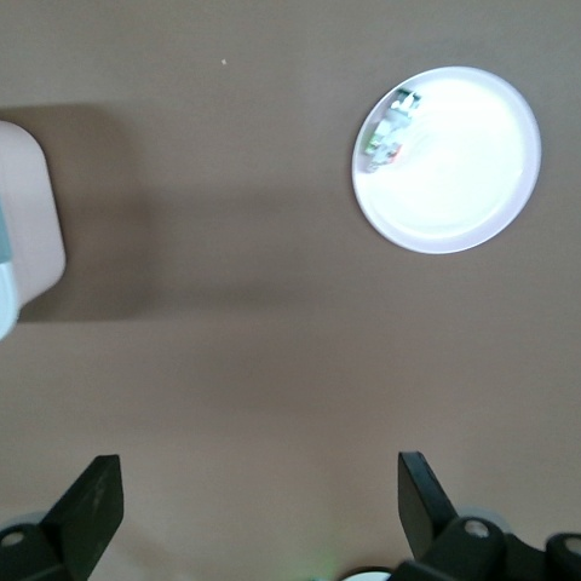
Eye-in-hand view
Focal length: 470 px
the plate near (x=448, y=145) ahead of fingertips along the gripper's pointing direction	342 millimeters.
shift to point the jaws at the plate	178 millimeters right, 174 millimeters up.
